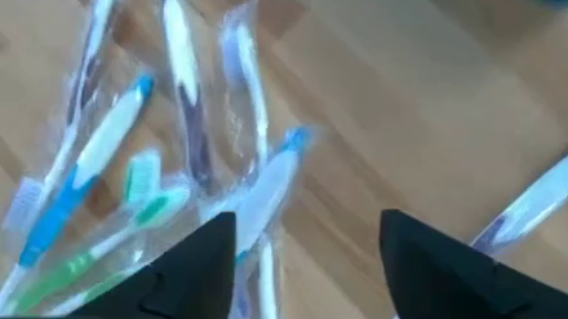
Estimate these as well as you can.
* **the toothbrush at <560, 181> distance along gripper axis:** 6.5 centimeters
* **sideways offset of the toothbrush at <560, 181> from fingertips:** 11.1 centimeters to the right
